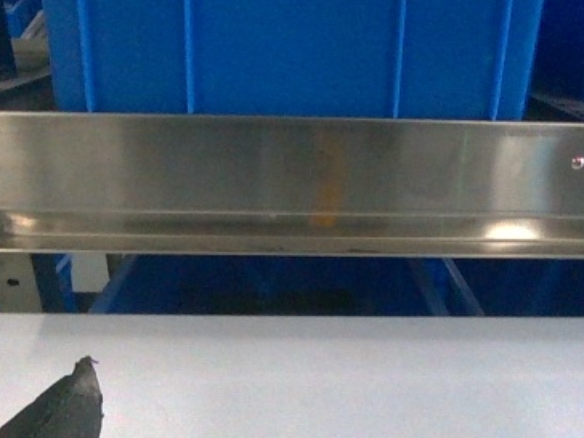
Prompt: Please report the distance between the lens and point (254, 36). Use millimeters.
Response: 407 millimeters

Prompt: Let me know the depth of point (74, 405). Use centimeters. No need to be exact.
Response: 9 centimeters

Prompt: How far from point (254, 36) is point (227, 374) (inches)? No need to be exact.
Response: 9 inches

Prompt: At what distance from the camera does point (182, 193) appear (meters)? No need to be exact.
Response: 0.44 meters

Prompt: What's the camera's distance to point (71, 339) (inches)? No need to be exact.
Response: 20 inches

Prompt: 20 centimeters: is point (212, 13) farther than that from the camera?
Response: yes

